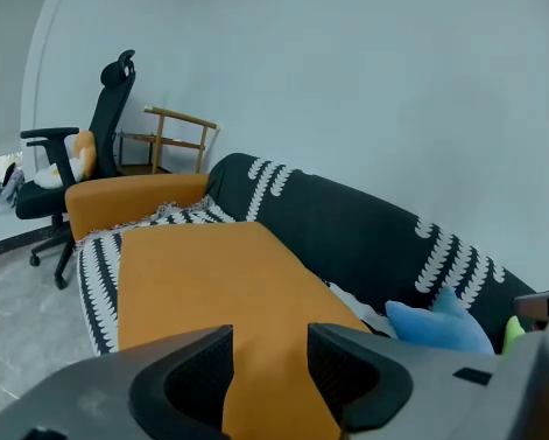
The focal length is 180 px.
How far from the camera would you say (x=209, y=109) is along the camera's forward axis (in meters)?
0.856

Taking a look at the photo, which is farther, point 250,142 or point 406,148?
point 250,142

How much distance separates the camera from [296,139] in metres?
0.612

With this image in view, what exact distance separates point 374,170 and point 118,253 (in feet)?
2.543

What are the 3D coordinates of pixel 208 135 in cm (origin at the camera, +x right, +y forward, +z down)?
(-35.3, 89.1, -46.1)

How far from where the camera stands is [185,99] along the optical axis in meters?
0.971

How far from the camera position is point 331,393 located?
0.059 meters

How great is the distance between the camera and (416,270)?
0.367 metres

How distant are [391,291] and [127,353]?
1.717ft

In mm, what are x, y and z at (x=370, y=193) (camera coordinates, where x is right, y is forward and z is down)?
(284, 496, -84)

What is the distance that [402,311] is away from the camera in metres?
0.263

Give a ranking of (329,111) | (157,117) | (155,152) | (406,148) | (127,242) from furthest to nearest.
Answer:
(157,117), (155,152), (329,111), (406,148), (127,242)

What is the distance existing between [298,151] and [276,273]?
0.479 metres

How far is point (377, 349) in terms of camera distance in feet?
0.166

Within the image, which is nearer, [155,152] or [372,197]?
[372,197]

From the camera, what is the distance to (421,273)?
1.178ft

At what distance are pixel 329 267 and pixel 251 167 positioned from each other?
455 mm

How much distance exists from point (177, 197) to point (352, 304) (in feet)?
2.246

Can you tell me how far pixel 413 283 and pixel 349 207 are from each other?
264 millimetres

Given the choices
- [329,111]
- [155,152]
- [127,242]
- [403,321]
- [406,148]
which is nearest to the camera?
[403,321]

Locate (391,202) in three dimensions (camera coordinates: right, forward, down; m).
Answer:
(0.336, 0.463, -0.057)

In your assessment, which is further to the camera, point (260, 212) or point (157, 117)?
point (157, 117)

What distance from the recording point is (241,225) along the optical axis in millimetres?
479
